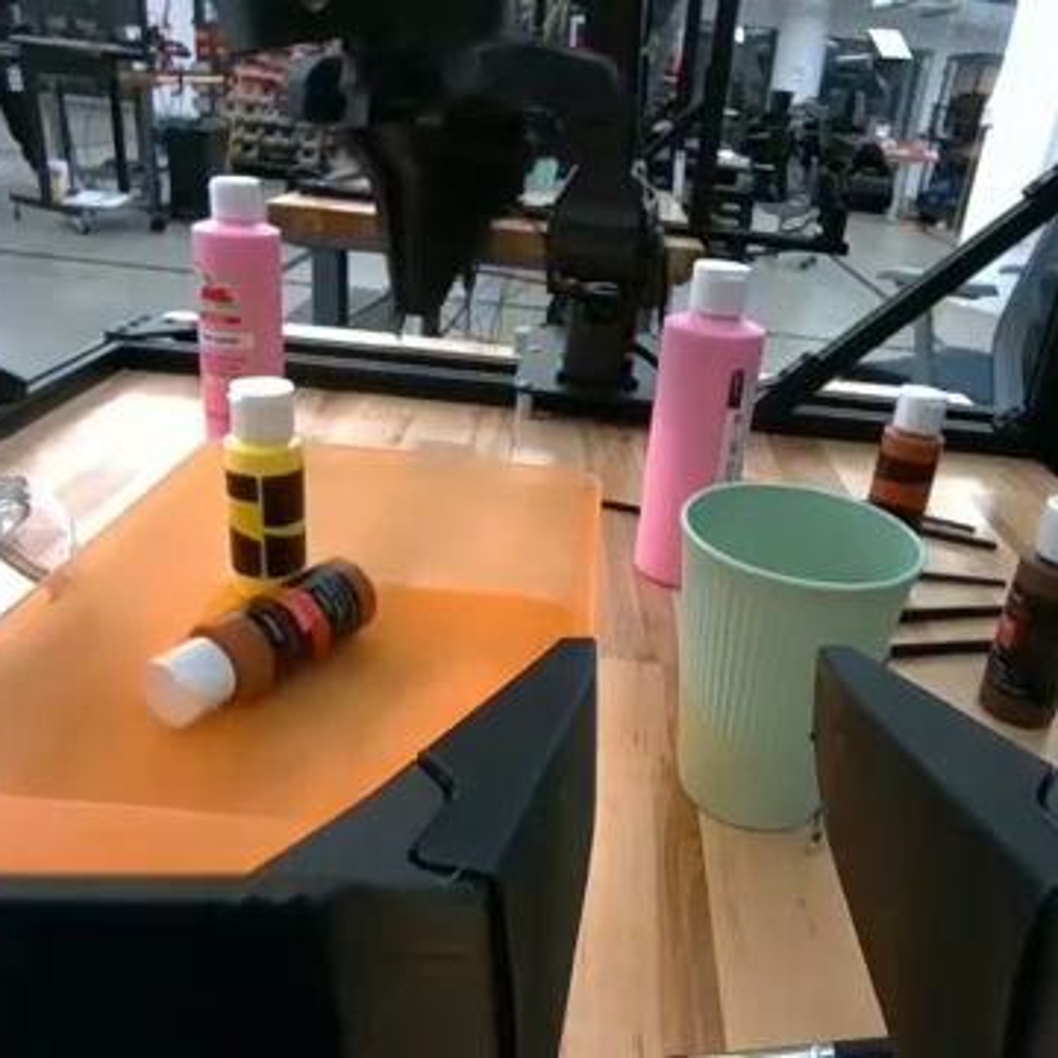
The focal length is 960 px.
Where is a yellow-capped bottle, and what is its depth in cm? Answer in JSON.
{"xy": [260, 442], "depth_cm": 43.9}
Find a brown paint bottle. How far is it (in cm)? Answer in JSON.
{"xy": [242, 650], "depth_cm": 38.2}
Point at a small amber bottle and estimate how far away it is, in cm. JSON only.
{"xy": [915, 436], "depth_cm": 54.9}
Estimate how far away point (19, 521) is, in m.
0.435
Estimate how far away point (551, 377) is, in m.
0.862
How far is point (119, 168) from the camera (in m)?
4.249
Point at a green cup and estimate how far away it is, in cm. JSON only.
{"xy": [841, 548], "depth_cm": 38.4}
